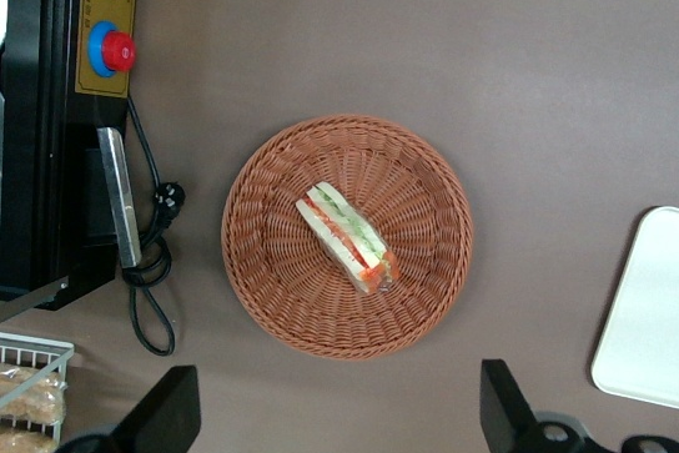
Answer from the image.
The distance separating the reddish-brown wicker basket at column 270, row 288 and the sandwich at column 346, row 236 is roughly 14 cm.
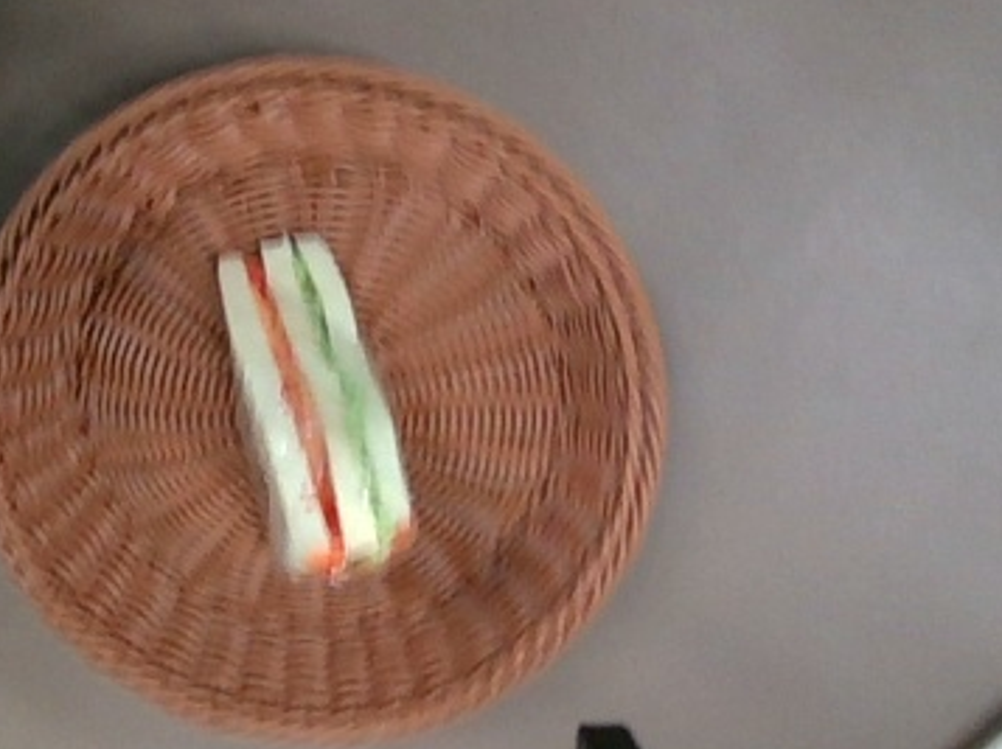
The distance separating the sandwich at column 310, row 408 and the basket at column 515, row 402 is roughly 11 cm.
